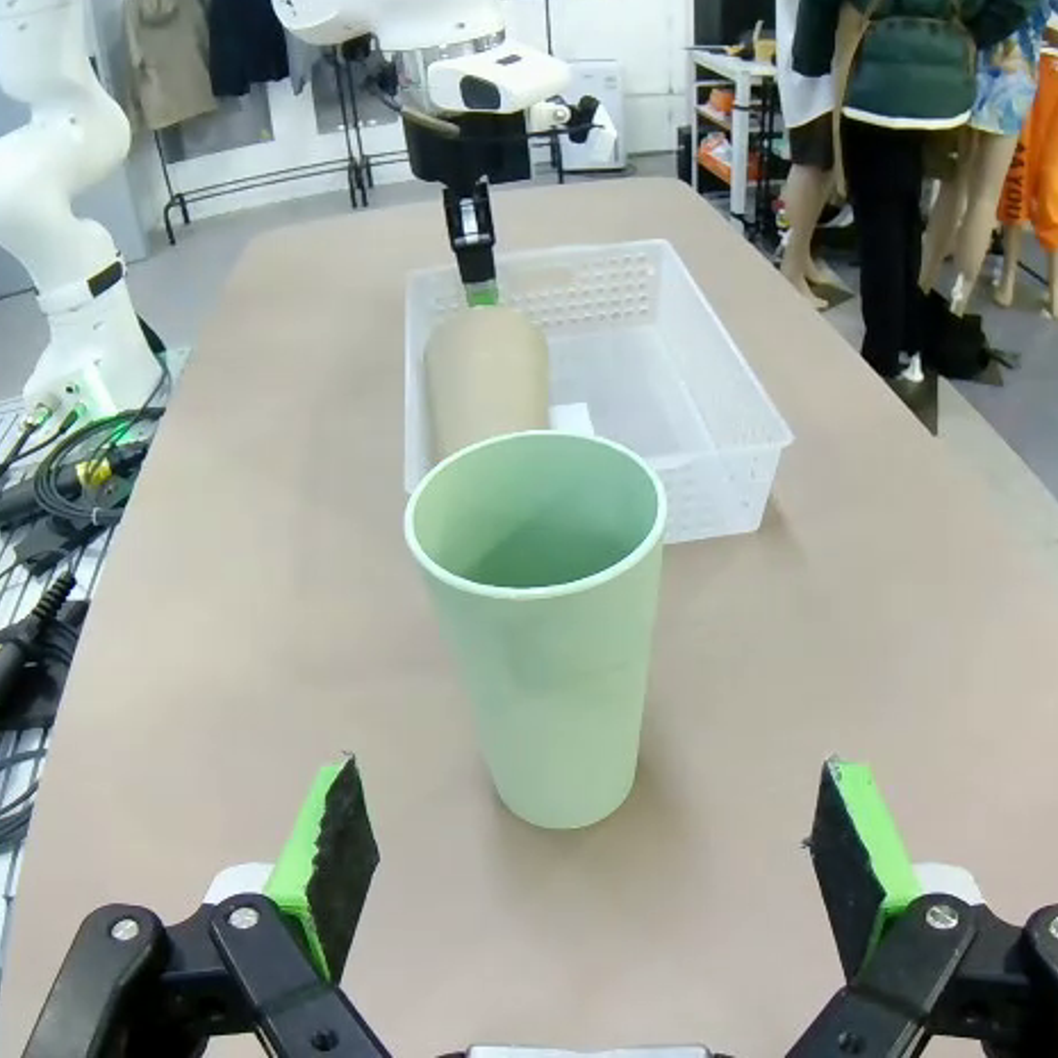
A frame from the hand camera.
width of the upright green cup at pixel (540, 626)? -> 0.069 meters
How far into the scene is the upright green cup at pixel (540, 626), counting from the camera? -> 0.249 meters
